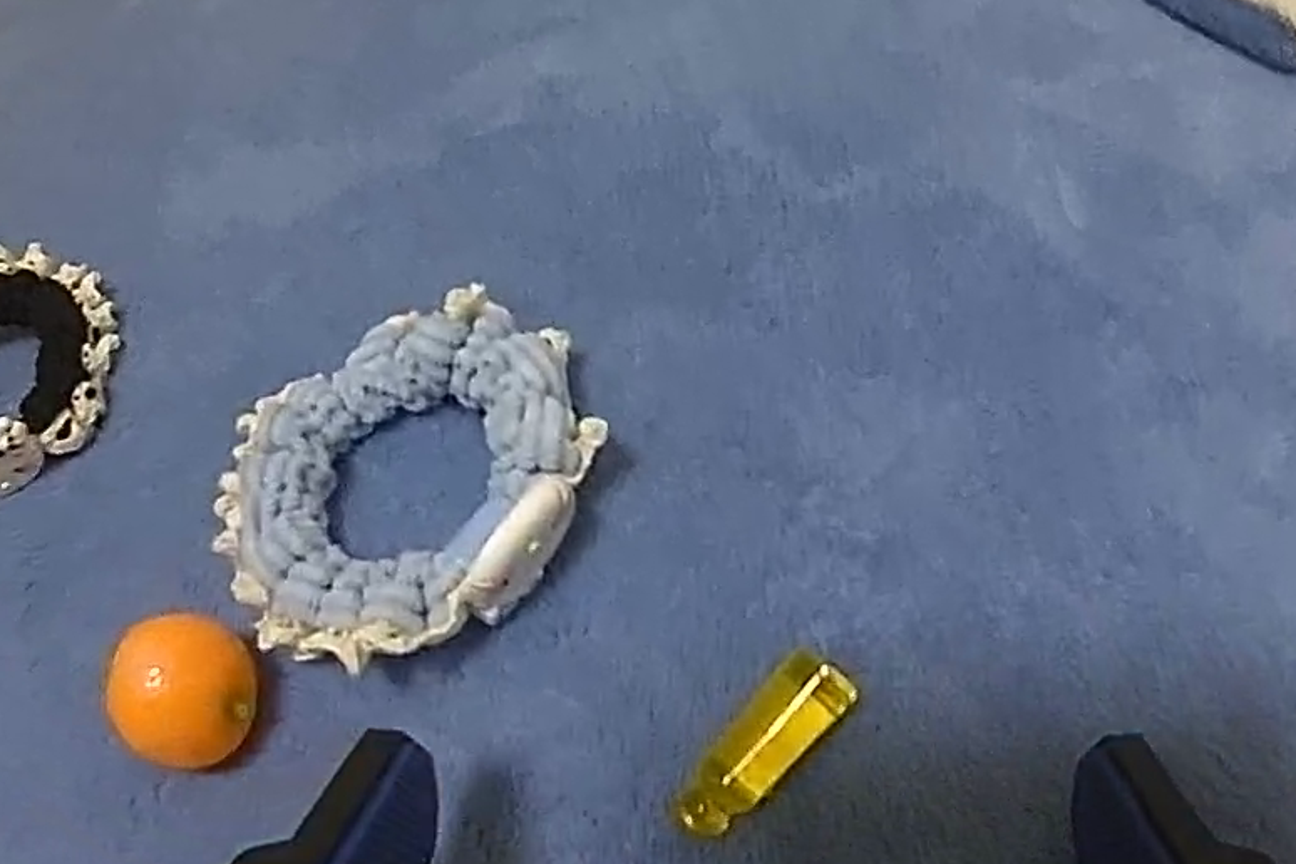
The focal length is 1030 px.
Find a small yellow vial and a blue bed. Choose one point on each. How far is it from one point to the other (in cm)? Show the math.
Small yellow vial: at (766, 742), depth ≈ 13.0 cm
Blue bed: at (1105, 312), depth ≈ 17.0 cm
Difference in the image plane ≈ 8.6 cm
Depth difference = 17.0 − 13.0 = 4.0 cm
Straight-line distance = √(difference in the image plane² + depth difference²) = √(8.6² + 4.0²) = 9.5 cm
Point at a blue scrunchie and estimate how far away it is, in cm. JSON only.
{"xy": [411, 491], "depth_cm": 16.1}
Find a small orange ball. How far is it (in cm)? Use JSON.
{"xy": [185, 692], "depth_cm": 13.0}
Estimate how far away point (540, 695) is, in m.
0.142
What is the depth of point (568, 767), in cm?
13.5
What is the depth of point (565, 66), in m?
0.239
